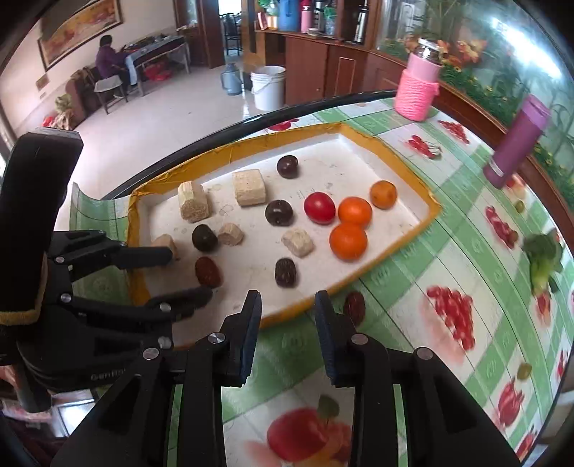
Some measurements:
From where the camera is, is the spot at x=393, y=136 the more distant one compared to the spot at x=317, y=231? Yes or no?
yes
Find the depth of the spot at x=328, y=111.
I'd say 34.1 centimetres.
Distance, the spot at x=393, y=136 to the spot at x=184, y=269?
Somewhere around 37.0 centimetres.
